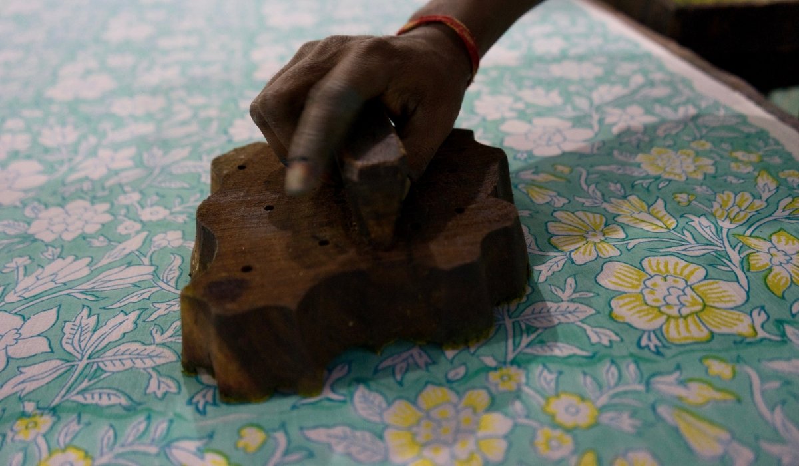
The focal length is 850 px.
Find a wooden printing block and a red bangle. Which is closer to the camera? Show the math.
Wooden printing block: pixel (341, 278), depth ≈ 41.6 cm
Red bangle: pixel (457, 30), depth ≈ 52.8 cm
Depths: 41.6 < 52.8
Answer: wooden printing block
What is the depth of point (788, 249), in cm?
48.1
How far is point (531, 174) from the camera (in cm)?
57.8
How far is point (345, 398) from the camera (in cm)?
41.3
